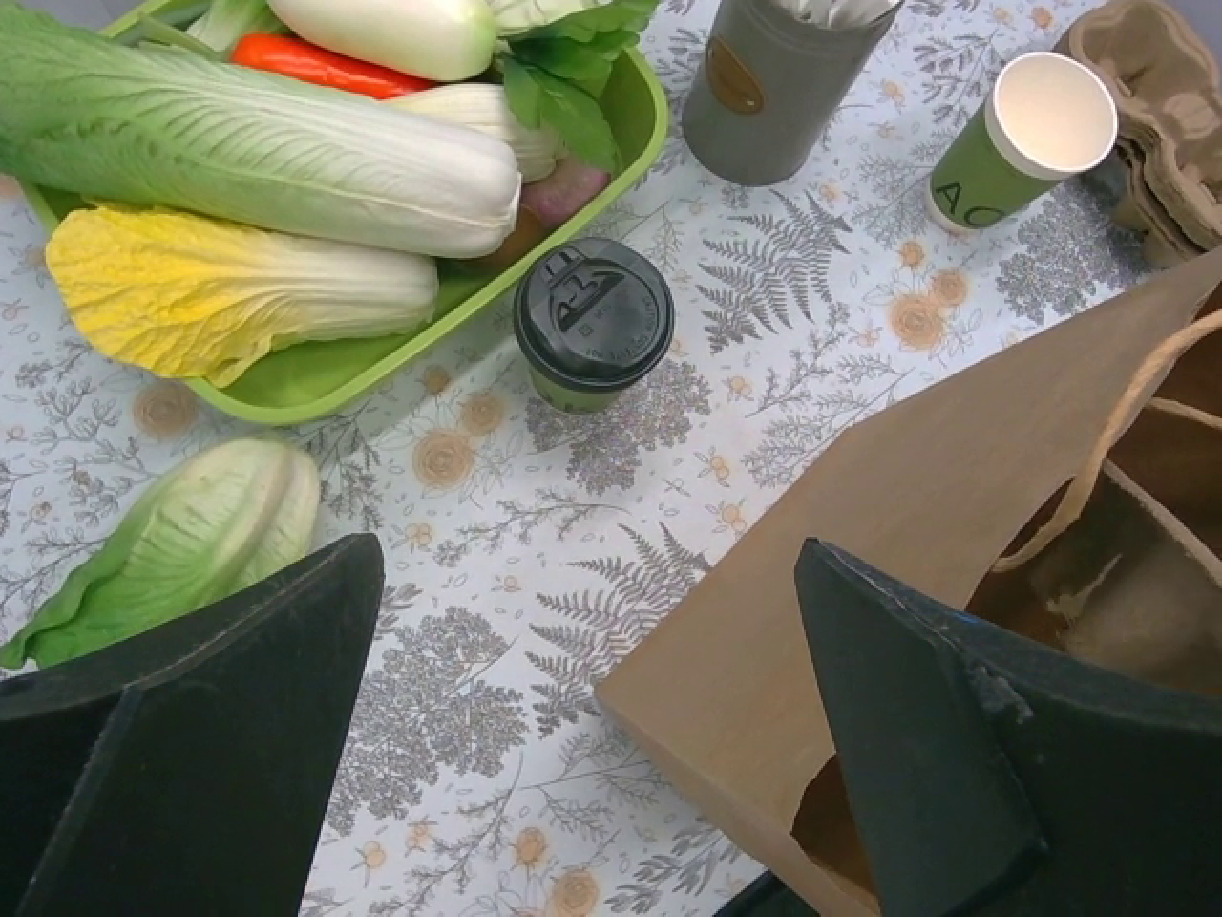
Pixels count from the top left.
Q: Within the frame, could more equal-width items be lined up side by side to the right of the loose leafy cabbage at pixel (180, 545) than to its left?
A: yes
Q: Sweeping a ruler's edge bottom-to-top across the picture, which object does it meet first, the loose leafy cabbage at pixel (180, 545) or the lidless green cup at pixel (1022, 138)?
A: the loose leafy cabbage
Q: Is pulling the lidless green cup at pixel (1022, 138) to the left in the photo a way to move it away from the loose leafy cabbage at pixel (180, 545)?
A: no
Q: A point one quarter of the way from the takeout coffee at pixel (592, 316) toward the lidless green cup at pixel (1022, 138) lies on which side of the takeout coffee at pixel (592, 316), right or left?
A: right
